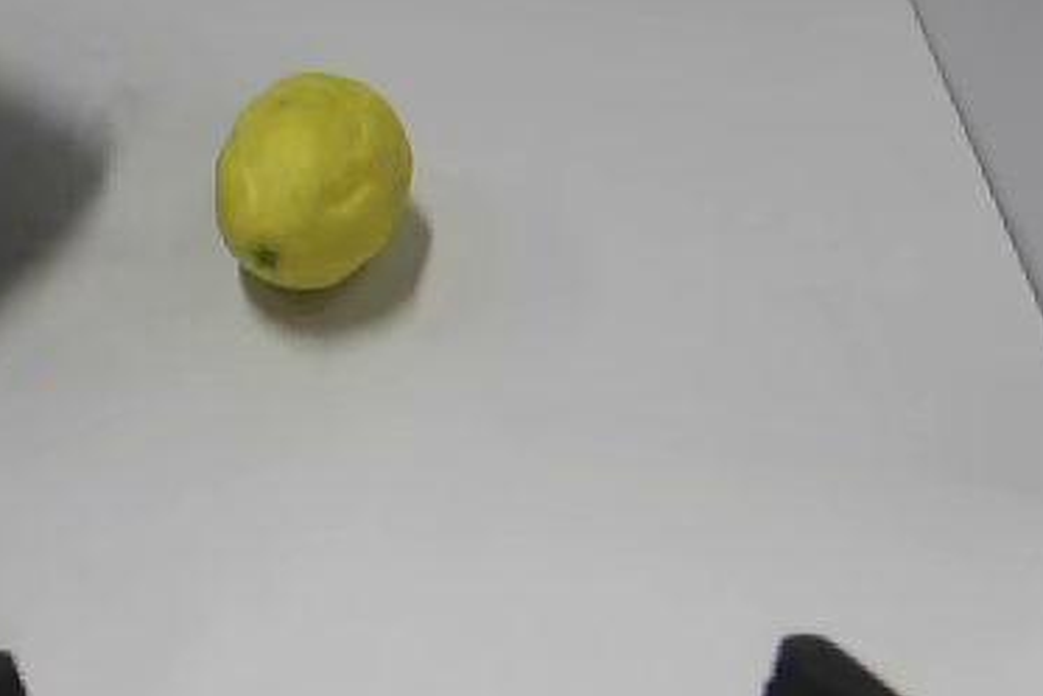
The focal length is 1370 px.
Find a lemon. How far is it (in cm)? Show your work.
Pixel: (317, 160)
Edges: (314, 74), (314, 286)
Size in pixels = 286 - 74 = 212 px
True size ~ 6.8 cm
Distance from the camera = focal length * true size / size in pixels = 1370 * 6.8 / 212 = 43.9 cm
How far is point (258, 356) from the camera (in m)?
0.440
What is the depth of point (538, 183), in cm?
49.8
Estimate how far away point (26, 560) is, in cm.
39.0
